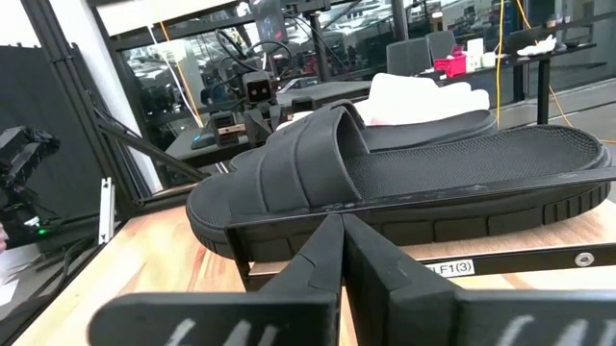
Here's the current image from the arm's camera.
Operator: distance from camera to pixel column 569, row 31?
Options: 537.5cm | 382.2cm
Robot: 382.2cm
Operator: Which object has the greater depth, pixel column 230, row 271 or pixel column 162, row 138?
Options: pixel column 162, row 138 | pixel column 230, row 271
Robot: pixel column 162, row 138
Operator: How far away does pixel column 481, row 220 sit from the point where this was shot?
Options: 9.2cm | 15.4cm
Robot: 15.4cm
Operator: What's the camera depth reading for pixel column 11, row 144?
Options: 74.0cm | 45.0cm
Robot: 74.0cm
